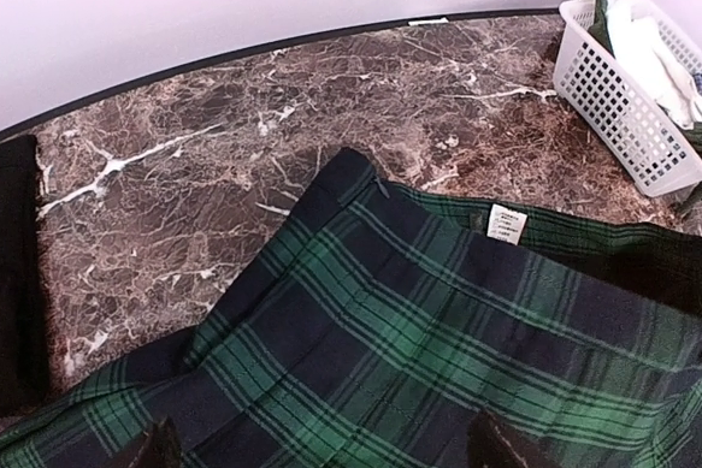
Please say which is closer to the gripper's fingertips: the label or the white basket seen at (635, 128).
label
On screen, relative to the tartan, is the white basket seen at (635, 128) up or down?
up
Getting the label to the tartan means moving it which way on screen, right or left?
left
